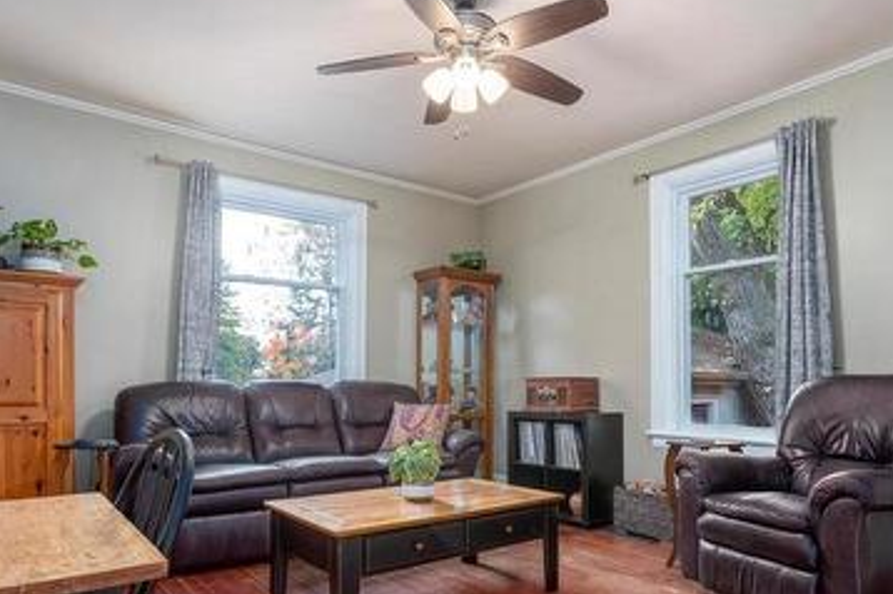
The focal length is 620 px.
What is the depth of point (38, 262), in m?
3.307
